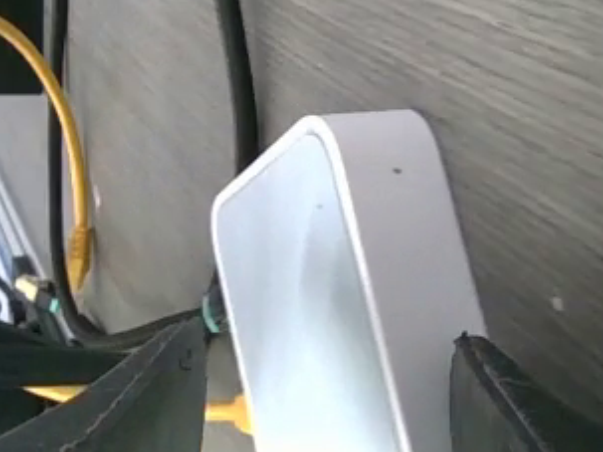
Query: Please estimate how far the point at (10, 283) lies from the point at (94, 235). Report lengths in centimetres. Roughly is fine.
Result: 25 cm
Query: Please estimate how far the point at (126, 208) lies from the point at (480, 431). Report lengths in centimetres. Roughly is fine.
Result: 27 cm
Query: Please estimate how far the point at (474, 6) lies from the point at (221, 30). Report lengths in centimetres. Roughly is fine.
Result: 10 cm
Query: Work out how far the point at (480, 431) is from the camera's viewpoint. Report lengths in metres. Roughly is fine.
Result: 0.11 m
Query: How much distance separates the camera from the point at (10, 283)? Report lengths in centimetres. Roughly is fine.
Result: 64 cm
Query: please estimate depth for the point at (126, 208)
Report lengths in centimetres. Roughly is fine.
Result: 36 cm
